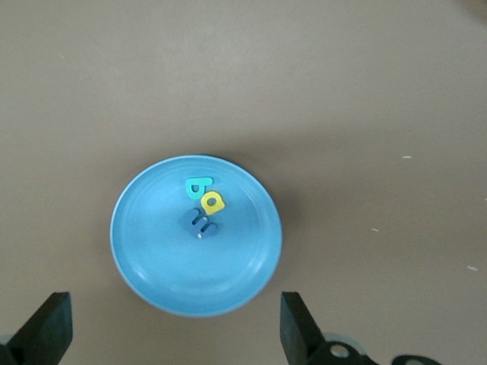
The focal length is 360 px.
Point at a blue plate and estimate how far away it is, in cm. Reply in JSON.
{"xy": [189, 275], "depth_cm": 43.5}
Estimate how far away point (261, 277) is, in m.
0.42
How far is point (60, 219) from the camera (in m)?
0.44
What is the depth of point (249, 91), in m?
0.40
